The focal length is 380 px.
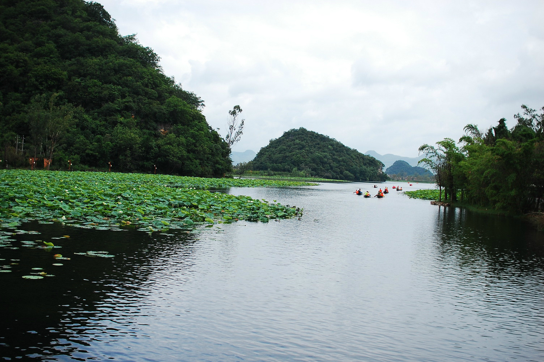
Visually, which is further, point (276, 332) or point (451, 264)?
point (451, 264)

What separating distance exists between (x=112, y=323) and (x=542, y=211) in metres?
23.3

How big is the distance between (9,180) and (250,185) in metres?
30.4

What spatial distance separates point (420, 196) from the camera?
142 feet

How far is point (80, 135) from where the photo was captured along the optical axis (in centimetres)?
4803

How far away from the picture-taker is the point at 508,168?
2166 centimetres

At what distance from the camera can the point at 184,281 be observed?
23.9 feet

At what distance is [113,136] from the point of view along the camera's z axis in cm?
4906

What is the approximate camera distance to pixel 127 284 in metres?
6.78

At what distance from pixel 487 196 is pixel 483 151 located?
3.23 meters

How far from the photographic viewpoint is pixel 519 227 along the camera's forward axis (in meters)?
18.6

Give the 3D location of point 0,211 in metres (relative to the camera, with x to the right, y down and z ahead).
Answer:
(-8.39, 0.94, 11.85)

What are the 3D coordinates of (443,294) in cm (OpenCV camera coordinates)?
(341, 227, 763)

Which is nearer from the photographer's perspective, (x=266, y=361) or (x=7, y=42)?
(x=266, y=361)

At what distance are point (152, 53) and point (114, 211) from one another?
66.0 meters

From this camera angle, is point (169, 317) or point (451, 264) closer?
point (169, 317)

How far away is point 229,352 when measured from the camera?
470 centimetres

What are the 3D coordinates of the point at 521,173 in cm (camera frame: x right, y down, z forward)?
(1394, -39, 2136)

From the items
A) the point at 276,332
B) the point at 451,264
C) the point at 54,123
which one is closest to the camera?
the point at 276,332

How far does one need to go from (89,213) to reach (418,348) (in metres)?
10.9

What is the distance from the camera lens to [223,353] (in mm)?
4664

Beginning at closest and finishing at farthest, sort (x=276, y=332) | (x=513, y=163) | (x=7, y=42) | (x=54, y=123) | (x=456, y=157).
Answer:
(x=276, y=332) < (x=513, y=163) < (x=456, y=157) < (x=54, y=123) < (x=7, y=42)

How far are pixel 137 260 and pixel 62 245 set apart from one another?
195 cm
